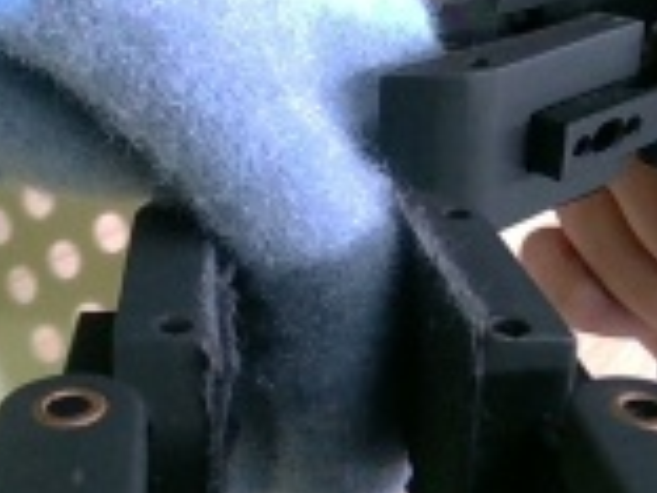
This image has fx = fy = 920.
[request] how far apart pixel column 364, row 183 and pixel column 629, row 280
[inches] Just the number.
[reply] 5.1
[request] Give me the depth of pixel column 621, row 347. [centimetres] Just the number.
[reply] 59.6
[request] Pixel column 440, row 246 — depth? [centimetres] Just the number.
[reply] 8.8
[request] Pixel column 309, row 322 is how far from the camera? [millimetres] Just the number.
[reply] 90
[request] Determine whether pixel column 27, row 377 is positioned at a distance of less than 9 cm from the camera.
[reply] No.
